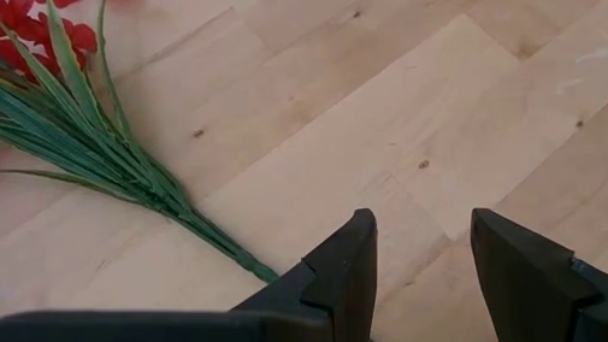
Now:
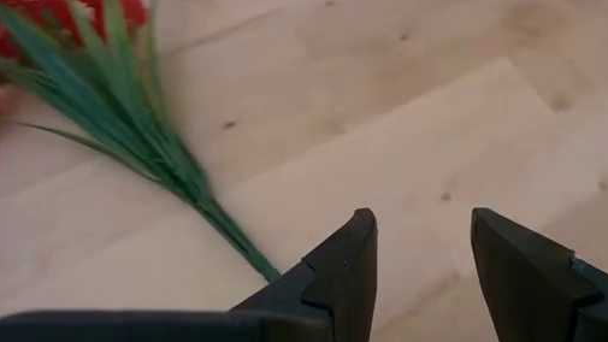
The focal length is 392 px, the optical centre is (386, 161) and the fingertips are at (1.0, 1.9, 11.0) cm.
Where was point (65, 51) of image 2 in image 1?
[21, 91]
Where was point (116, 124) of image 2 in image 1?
[84, 154]
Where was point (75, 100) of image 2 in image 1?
[40, 138]
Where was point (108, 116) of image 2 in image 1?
[76, 147]
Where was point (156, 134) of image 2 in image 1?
[125, 156]
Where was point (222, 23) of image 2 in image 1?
[175, 34]
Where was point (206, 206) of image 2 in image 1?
[187, 216]
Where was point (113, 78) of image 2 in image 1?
[73, 110]
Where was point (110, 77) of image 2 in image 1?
[69, 109]
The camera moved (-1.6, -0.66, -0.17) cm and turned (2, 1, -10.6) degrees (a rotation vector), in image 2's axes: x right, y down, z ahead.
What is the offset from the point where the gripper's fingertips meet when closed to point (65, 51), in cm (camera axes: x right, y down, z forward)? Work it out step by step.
Same point in image 1: (21, 91)
Lens distortion: small
Corrected for the turn = (21, 91) rotated by (-2, -1, 10.6) degrees = (29, 37)
Shift in x = 29 − 65 = -36 px
Pixels from centre = 29 − 386 = -357 px
Depth = (focal length × move right − pixels from centre × move ahead) ÷ shift = (392 × (-1.6) − (-357) × (-0.17)) ÷ (-36) = (-627.2 − 60.69) ÷ (-36) = -687.89 ÷ (-36) = 19.1 cm
Right of the camera ≈ -15.9 cm
Down from the camera ≈ -5.5 cm
Offset = (right, down, depth) − fingertips = (-15.9, -5.5, 19.1) − (1.0, 1.9, 11.0) = (-16.9, -7.4, 8.1) cm
Would the fingertips close on that exact spot? no
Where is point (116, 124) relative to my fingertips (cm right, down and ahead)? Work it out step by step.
Same point in image 1: (84, 154)
Lens distortion: small
Corrected for the turn = (84, 154) rotated by (-2, -1, 10.6) degrees = (79, 111)
Shift in x = 79 − 116 = -37 px
Pixels from centre = 79 − 386 = -307 px
Depth = (focal length × move right − pixels from centre × move ahead) ÷ shift = (392 × (-1.6) − (-307) × (-0.17)) ÷ (-37) = (-627.2 − 52.19) ÷ (-37) = -679.39 ÷ (-37) = 18.4 cm
Right of the camera ≈ -12.9 cm
Down from the camera ≈ -1.8 cm
Offset = (right, down, depth) − fingertips = (-12.9, -1.8, 18.4) − (1.0, 1.9, 11.0) = (-13.9, -3.7, 7.4) cm
Would the fingertips close on that exact spot? no
